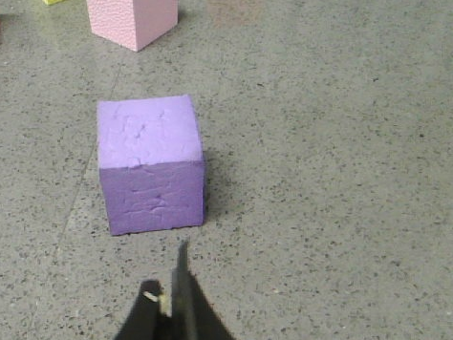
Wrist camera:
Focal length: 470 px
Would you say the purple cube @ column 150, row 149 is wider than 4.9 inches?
no
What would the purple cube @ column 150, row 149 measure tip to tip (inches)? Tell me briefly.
Looks like 3.2 inches.
